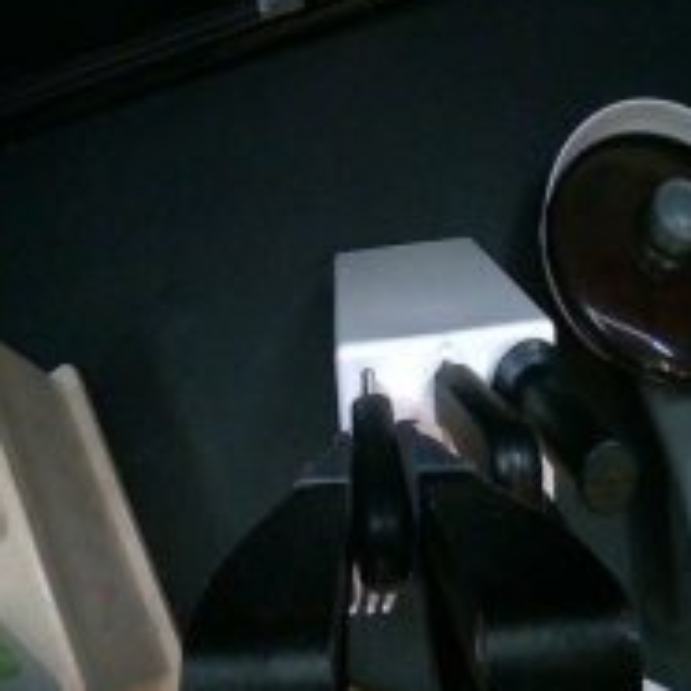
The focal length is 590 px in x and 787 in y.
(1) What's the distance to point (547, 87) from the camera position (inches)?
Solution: 13.2in
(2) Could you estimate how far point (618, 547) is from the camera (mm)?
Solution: 311mm
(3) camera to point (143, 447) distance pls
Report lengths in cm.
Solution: 29.9cm
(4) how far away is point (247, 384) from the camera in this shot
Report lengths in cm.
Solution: 30.3cm
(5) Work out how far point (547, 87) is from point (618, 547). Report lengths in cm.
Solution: 19.8cm
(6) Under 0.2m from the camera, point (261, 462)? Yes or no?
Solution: no
